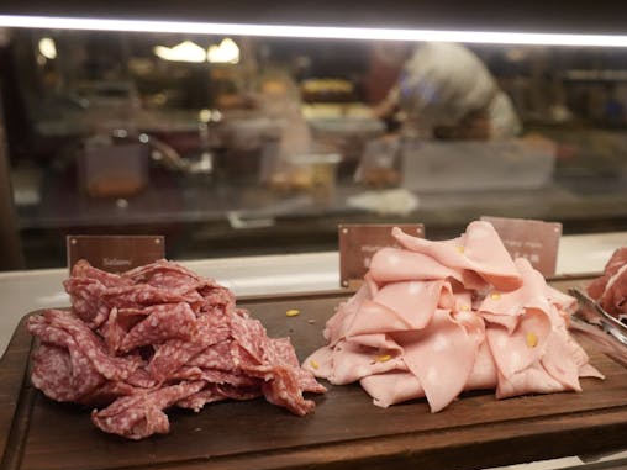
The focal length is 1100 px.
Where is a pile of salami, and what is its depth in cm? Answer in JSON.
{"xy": [158, 348], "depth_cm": 78.6}
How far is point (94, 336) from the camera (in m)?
0.793
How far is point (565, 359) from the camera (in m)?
0.855
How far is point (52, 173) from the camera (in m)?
1.326
